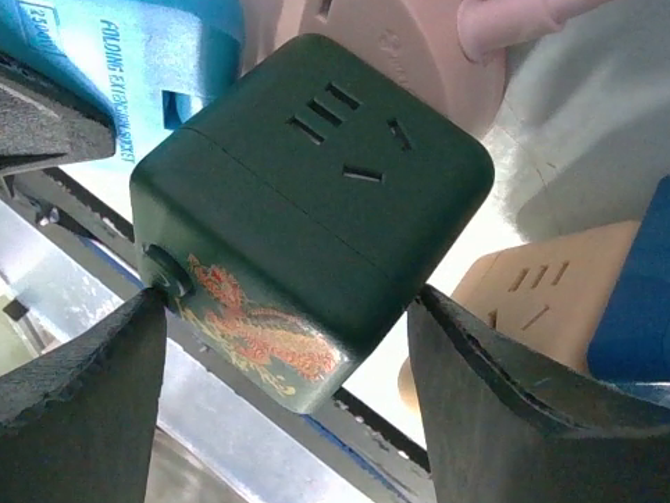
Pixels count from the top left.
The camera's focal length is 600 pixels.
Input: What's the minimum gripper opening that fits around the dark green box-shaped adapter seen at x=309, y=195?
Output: ~5.8 cm
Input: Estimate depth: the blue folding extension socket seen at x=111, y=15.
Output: ~13.7 cm
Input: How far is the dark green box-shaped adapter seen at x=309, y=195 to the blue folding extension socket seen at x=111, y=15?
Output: ~6.4 cm
